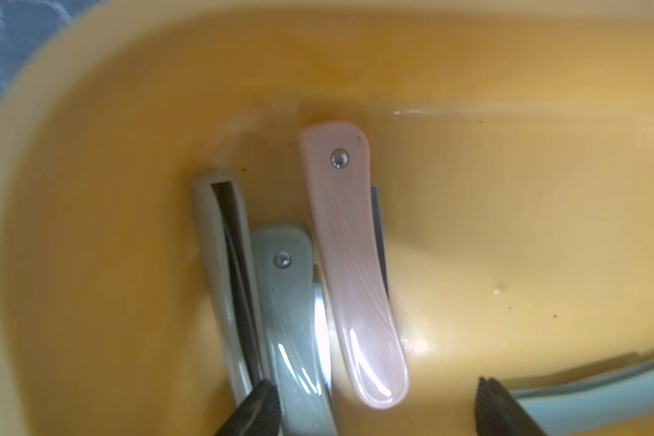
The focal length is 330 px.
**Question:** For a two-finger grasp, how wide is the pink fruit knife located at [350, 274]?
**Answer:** 1.9cm.

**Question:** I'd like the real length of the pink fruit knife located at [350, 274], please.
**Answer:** 9.7cm.

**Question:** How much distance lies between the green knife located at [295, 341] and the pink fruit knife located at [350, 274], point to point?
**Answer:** 3.0cm.

